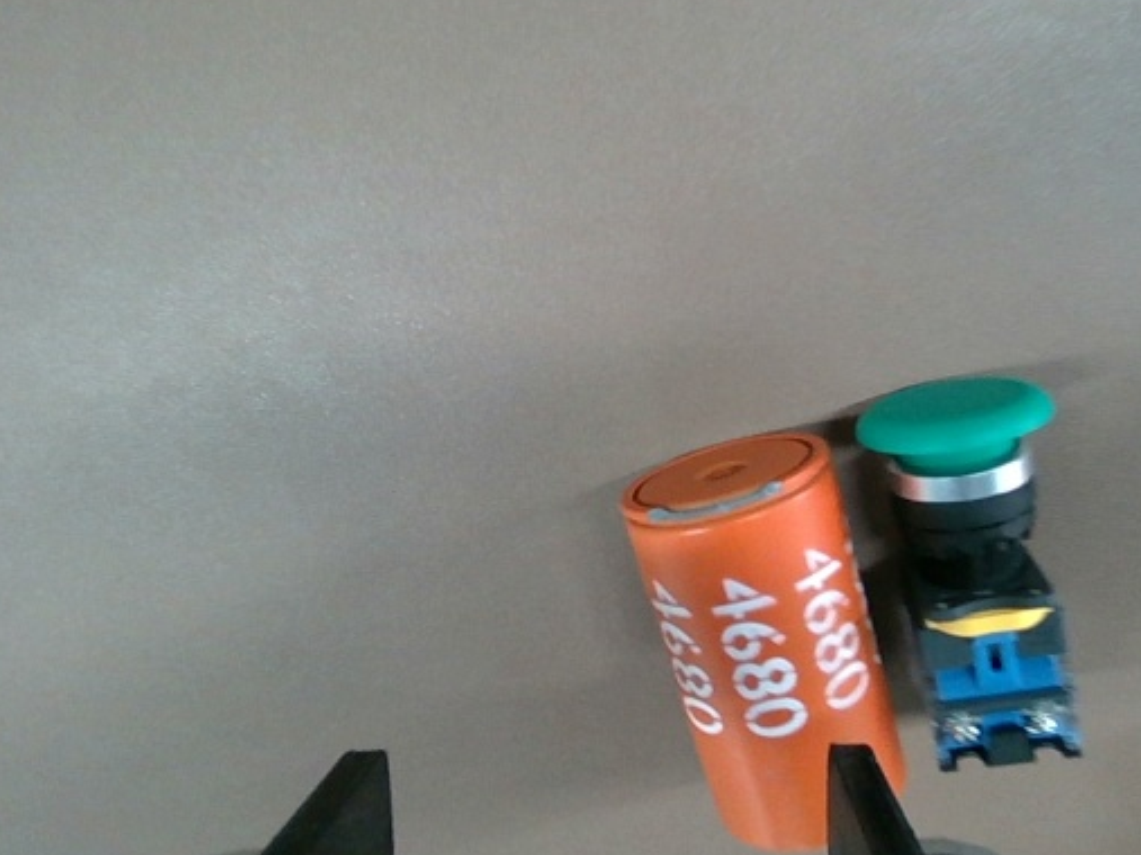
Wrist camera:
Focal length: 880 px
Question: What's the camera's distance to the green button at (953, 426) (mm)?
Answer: 171 millimeters

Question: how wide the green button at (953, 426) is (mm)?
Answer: 36 millimeters

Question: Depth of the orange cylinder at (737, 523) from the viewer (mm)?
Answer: 165 millimeters

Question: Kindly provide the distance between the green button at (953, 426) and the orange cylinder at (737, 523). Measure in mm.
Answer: 47 millimeters

